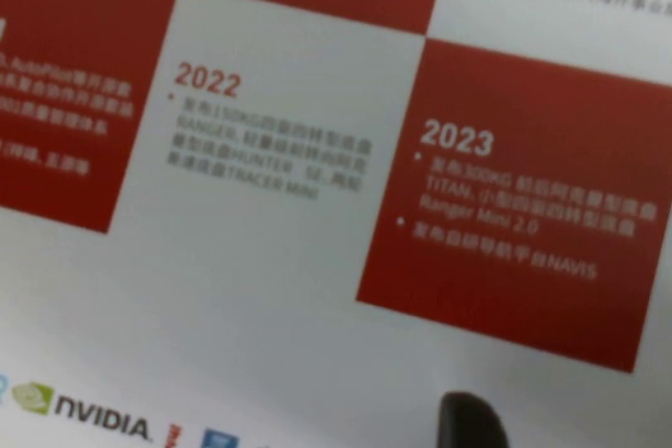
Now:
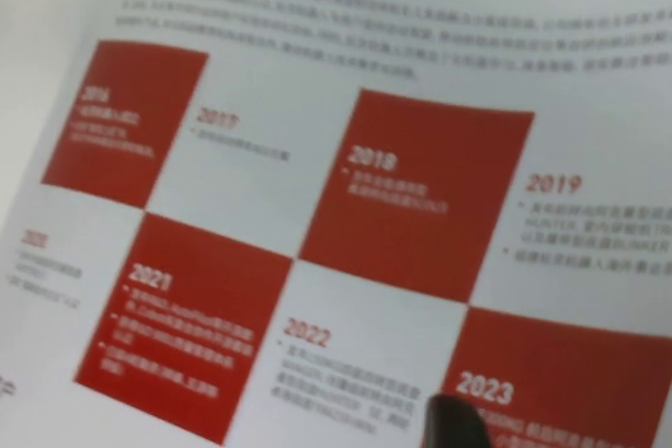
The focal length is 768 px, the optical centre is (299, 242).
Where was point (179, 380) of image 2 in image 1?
[34, 157]
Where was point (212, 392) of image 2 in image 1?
[83, 168]
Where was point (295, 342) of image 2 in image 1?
[192, 93]
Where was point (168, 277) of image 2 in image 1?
[2, 23]
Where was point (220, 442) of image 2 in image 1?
[103, 230]
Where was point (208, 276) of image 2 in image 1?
[62, 16]
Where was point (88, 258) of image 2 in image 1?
out of view
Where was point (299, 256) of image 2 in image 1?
out of view
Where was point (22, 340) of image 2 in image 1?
out of view
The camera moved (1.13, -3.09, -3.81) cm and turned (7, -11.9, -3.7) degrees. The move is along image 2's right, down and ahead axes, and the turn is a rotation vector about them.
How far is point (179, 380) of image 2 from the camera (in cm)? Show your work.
Match in image 1: (34, 157)
Lens distortion: small
Without the rotation = (34, 157) rotated by (-7, 11.9, 3.7) degrees = (207, 242)
Disparity in y = 242 − 380 = -138 px
Pixels from centre = 242 − 242 = 0 px
Depth = (focal length × move down − pixels from centre × move ahead) / disparity = (768 × (-3.09) − 0 × (-3.81)) / (-138) = (-2373.12 − 0) / (-138) = -2373.12 / (-138) = 17.2 cm
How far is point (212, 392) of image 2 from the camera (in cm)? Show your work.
Match in image 1: (83, 168)
Lens distortion: small
Without the rotation = (83, 168) rotated by (-7, 11.9, 3.7) degrees = (251, 255)
Disparity in y = 255 − 392 = -137 px
Pixels from centre = 255 − 242 = 13 px
Depth = (focal length × move down − pixels from centre × move ahead) / disparity = (768 × (-3.09) − 13 × (-3.81)) / (-137) = (-2373.12 − (-49.53)) / (-137) = -2323.59 / (-137) = 17.0 cm
